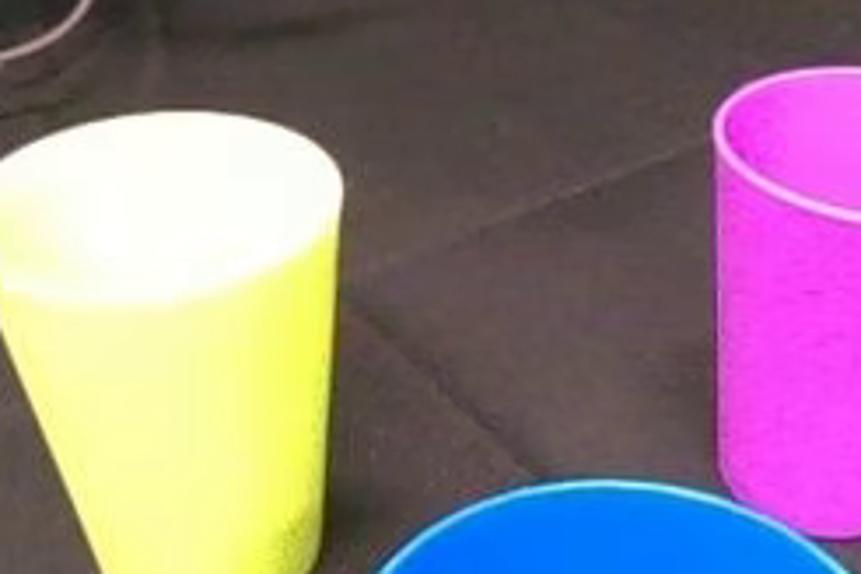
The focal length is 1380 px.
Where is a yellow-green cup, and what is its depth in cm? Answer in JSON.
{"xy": [152, 253], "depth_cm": 26.4}
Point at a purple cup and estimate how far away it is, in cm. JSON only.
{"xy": [838, 148], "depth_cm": 29.1}
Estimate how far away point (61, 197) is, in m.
0.249
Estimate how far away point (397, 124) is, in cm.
43.7
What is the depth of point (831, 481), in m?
0.278
